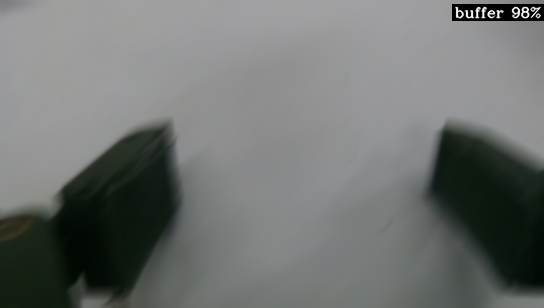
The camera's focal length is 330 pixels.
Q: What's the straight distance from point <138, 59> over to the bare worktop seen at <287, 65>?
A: That's roughly 5.7 cm.
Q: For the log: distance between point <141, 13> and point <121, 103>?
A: That's roughly 4.5 cm.
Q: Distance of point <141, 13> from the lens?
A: It's roughly 13.9 cm from the lens.
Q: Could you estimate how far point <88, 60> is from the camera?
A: Close to 12.8 cm.
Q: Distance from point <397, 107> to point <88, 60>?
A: I get 11.7 cm.
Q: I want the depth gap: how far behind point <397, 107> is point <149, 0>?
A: It's 2.4 cm farther away.
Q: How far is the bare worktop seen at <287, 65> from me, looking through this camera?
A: The bare worktop seen at <287, 65> sits about 12.6 cm away.
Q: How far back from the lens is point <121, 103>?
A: I'd estimate 12.0 cm.
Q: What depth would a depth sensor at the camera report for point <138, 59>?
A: 12.8 cm.
